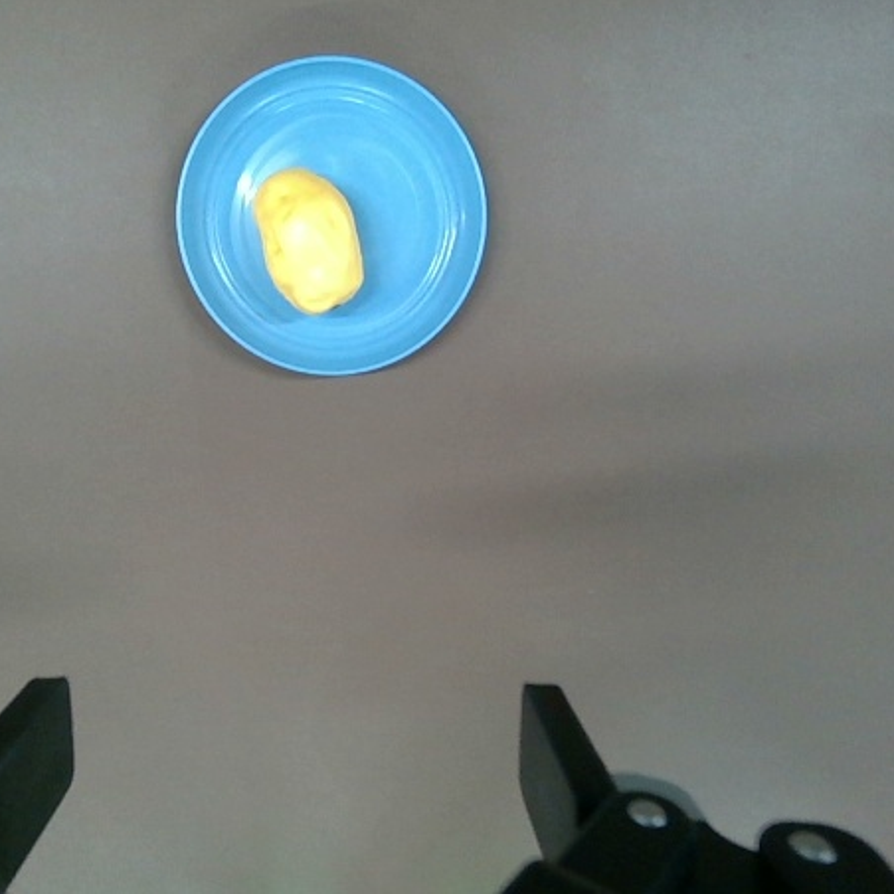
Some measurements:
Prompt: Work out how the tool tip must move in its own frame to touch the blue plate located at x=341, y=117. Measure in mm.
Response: right 6 mm, up 217 mm, forward 357 mm

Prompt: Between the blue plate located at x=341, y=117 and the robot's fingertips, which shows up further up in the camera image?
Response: the blue plate located at x=341, y=117

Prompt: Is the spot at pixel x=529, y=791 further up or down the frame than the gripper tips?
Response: down

